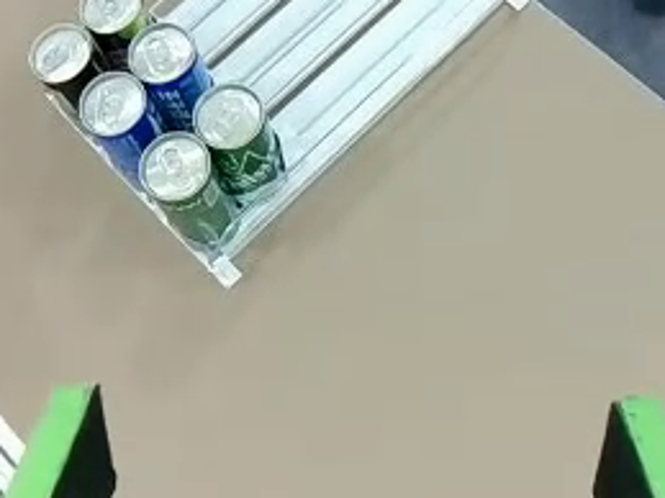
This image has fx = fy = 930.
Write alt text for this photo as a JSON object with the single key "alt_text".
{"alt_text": "Overhead view of drink cans grouped at one end of a pale slotted rack on a beige surface, with green-and-black gripper fingers at the bottom edges."}
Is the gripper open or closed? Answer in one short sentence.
The gripper is open.
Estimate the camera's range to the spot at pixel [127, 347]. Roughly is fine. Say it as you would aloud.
thirty inches
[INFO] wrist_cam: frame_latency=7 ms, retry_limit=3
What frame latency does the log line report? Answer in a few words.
7 ms
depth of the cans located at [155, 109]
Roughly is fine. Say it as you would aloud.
twenty-eight inches
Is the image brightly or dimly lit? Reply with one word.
Brightly
